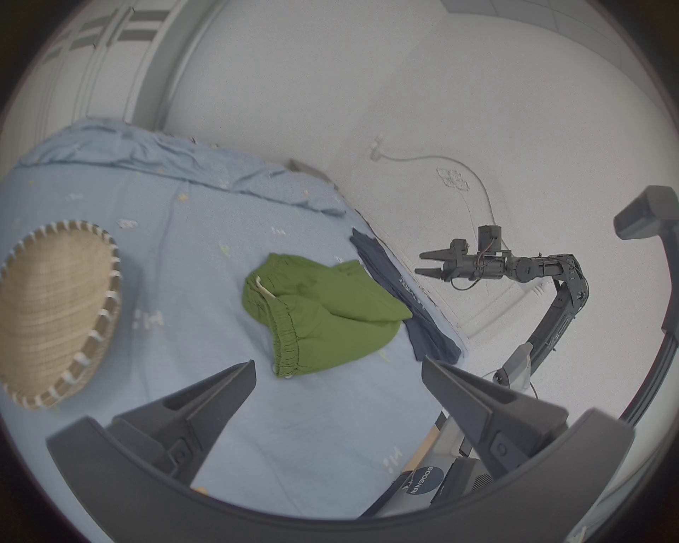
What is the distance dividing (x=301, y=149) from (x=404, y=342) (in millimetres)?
1766

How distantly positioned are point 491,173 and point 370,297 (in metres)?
0.906

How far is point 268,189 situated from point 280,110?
3.659 ft

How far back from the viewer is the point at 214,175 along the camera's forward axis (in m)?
0.517

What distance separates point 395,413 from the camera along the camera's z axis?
0.310m

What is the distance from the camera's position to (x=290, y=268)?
429 mm

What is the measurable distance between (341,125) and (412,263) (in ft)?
4.883

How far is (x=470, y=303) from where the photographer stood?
2.560ft

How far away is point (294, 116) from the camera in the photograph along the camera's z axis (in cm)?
123.7

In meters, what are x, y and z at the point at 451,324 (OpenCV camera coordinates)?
(0.555, 0.261, 0.807)

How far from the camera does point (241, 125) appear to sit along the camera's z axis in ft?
3.620

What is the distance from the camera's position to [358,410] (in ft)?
0.914

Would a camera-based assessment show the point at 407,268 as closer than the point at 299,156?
Yes

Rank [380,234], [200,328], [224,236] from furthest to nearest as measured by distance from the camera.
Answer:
[380,234]
[224,236]
[200,328]

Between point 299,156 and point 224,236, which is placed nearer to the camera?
point 224,236

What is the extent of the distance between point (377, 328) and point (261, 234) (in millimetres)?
399

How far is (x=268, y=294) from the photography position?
27.8cm

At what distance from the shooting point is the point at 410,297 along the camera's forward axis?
0.727 m

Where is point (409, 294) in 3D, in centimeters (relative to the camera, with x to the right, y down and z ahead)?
(29.9, 9.6, 75.2)

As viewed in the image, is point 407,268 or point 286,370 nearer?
point 286,370

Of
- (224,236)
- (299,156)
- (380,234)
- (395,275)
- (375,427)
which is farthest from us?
(299,156)

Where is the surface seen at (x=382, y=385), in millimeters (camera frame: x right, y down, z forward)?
(91, 243, 348)

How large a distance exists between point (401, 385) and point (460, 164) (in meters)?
1.085
